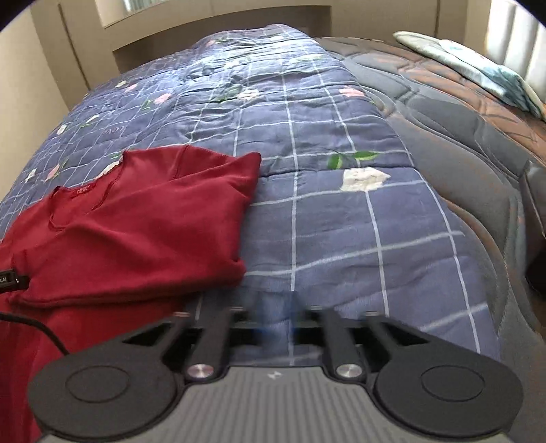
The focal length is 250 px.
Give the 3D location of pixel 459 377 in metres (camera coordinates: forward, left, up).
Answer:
(0.044, -0.047, -0.036)

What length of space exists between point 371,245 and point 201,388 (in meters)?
0.169

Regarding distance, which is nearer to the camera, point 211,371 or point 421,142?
point 211,371

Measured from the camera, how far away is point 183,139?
314 mm

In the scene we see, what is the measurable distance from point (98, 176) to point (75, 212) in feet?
0.245

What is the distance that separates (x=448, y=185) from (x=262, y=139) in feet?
0.799

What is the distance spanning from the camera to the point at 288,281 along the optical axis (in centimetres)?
18.5

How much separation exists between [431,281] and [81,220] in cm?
36.3

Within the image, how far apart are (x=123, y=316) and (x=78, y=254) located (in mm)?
115

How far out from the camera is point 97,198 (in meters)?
0.278

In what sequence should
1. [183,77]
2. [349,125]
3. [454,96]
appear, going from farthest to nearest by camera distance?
1. [183,77]
2. [454,96]
3. [349,125]

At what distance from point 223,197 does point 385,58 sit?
0.800m

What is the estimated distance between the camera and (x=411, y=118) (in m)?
0.371

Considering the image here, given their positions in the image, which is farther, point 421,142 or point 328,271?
point 421,142

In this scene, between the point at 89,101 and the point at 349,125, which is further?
the point at 89,101

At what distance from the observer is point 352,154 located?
0.260m

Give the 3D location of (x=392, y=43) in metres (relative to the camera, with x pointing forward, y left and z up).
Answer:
(0.781, -0.510, 0.857)

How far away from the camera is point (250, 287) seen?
0.184 metres

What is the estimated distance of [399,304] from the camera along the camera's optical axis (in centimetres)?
16.0

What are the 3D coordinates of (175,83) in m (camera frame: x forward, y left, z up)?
(0.528, 0.262, 0.397)

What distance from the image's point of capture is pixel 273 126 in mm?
301

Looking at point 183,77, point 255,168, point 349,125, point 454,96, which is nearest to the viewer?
point 255,168

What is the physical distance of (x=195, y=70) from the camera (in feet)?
1.811
